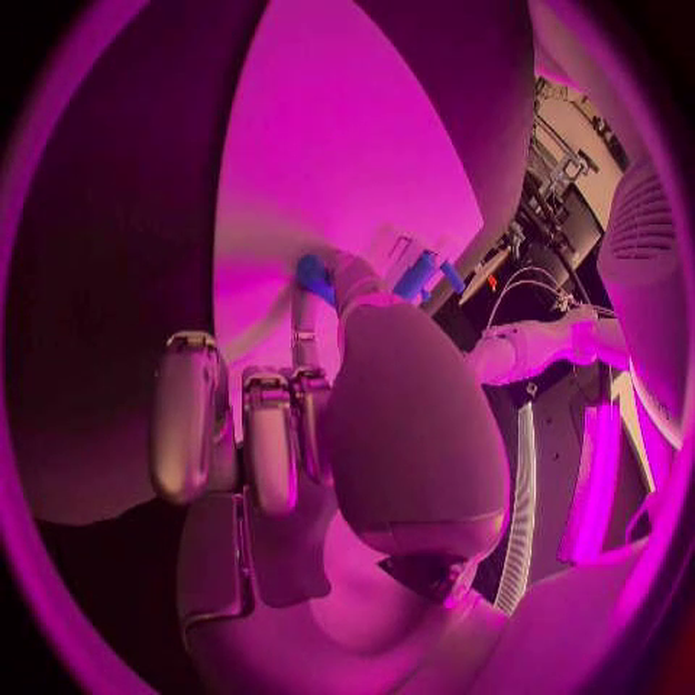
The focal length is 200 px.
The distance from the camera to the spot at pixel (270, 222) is 0.08 m.
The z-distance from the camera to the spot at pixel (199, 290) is 0.08 m.
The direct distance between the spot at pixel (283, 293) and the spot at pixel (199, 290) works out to 0.05 m.
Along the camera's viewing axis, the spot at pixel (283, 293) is 0.12 m out.
